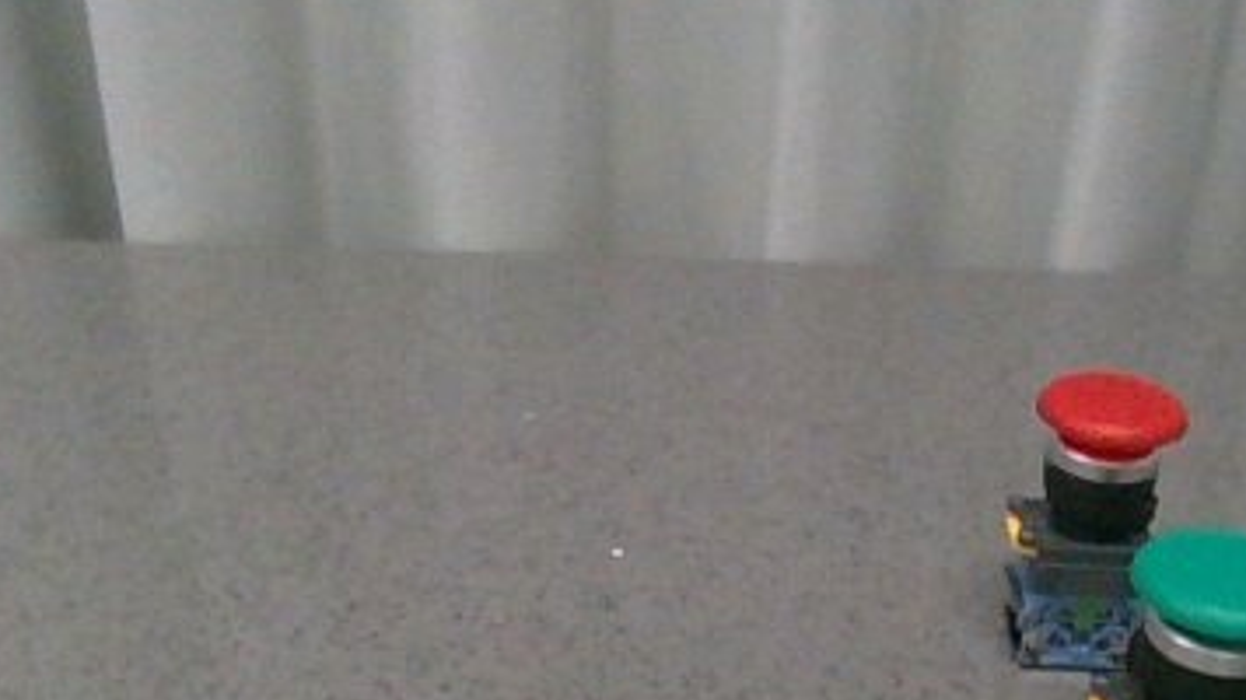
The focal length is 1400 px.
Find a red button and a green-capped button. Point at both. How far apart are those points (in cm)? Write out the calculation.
Red button: at (1111, 414), depth: about 35.0 cm
Green-capped button: at (1219, 582), depth: about 27.1 cm
Offset in the image plane: about 3.9 cm
Depth offset = 35.0 - 27.1 = 7.9 cm
Straight-line distance = sqrt(offset in the image plane^2 + depth offset^2) = sqrt(3.9^2 + 7.9^2) = 8.8 cm
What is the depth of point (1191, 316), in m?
0.617
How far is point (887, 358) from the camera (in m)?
0.565
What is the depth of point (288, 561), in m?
0.418
